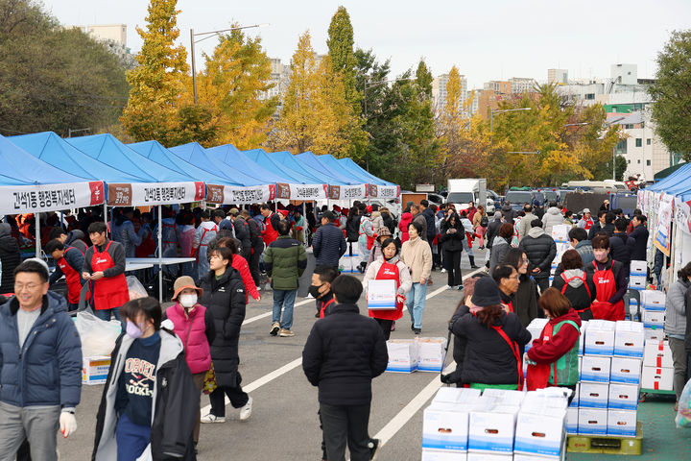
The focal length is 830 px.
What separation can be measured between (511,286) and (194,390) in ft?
11.6

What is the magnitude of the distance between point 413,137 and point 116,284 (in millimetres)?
48004

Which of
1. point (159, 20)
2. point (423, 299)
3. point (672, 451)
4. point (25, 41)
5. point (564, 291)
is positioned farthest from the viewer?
point (25, 41)

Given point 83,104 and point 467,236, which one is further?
point 83,104

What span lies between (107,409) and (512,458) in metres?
2.59

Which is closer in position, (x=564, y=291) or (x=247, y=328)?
(x=564, y=291)

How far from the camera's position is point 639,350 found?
764 cm

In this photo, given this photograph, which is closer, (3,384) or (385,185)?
(3,384)

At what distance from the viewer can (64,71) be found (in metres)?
53.6

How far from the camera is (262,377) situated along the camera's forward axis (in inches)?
420

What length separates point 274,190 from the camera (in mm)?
23219

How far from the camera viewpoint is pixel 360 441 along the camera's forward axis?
20.0 feet

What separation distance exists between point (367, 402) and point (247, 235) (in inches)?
505

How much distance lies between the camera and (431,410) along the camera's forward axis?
17.6 feet

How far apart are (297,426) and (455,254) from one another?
11572 millimetres

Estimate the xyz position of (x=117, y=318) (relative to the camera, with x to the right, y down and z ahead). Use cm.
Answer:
(-333, 128, 1217)

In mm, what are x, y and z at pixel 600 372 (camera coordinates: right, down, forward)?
(2362, 1312, 7734)

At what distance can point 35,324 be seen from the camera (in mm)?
5395

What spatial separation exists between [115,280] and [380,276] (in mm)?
3803

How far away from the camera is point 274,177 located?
82.6 ft

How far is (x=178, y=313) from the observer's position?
7.02m

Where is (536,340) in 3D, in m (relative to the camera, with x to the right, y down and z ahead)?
(1.68, 0.97, 7.38)

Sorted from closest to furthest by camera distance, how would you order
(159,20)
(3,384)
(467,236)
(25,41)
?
(3,384) < (467,236) < (159,20) < (25,41)
